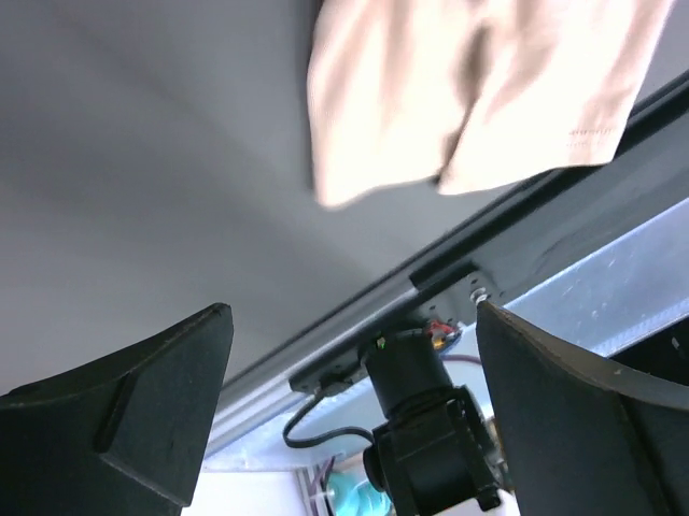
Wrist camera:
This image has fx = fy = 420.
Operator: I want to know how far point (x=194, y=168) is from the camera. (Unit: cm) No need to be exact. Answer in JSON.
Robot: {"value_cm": 19}
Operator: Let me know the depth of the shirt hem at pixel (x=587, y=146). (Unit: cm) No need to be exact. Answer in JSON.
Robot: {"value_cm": 24}
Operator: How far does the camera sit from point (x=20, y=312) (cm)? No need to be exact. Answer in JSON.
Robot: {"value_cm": 22}
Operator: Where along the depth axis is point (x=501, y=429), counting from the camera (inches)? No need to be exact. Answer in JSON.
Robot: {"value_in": 5}
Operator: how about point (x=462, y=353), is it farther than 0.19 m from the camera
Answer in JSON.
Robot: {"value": true}
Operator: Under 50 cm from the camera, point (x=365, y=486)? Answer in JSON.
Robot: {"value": false}
